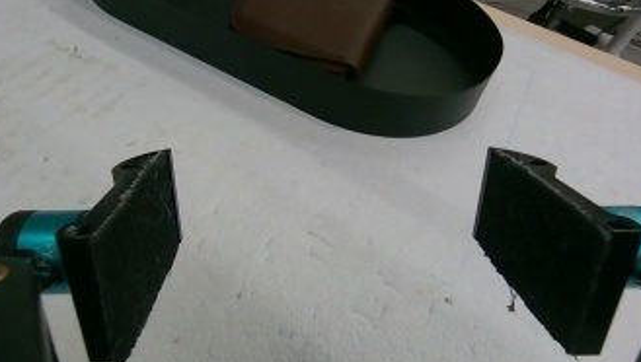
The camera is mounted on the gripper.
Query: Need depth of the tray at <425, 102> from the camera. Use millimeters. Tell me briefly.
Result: Somewhere near 225 mm.
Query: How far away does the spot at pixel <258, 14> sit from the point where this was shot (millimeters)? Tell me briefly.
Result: Maybe 244 mm.
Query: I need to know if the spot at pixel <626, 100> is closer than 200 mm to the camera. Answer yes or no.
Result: No
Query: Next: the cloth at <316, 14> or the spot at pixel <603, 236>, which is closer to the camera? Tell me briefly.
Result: Pretty sure it's the spot at pixel <603, 236>.
